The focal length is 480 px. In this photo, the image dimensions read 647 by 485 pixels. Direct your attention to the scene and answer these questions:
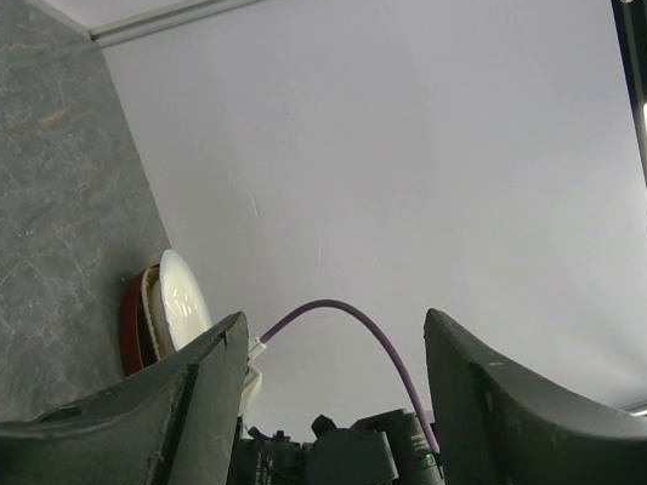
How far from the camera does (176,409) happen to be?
0.085 metres

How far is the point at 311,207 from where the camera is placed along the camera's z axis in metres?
0.923

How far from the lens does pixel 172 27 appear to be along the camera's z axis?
877 mm

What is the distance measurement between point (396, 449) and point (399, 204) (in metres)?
0.577

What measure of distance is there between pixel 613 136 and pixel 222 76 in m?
0.759

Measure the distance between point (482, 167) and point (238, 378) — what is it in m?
0.867

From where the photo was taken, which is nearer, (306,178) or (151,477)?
(151,477)

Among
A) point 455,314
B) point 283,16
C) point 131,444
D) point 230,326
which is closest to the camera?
point 131,444

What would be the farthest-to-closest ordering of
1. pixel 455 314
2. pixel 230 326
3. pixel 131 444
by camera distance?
pixel 455 314, pixel 230 326, pixel 131 444

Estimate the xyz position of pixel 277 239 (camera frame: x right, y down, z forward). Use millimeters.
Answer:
(-89, -5, 930)

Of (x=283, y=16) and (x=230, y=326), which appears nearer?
(x=230, y=326)

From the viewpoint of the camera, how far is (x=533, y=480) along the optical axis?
6.3 cm

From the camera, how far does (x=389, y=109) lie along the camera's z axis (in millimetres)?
902

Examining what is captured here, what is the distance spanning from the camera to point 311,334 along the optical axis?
955mm

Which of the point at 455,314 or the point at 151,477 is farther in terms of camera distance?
the point at 455,314

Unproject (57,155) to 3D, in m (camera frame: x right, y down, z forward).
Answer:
(-0.323, -0.105, 0.590)

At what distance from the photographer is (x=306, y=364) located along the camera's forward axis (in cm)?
96.7

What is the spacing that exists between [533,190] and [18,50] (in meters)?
0.852

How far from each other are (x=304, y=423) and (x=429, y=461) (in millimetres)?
625

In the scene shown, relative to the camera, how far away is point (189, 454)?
92 millimetres

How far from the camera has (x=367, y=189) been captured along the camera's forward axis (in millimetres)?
919

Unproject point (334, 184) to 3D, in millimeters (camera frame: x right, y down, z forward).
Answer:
(22, -110, 918)

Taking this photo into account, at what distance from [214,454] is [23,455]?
0.069m
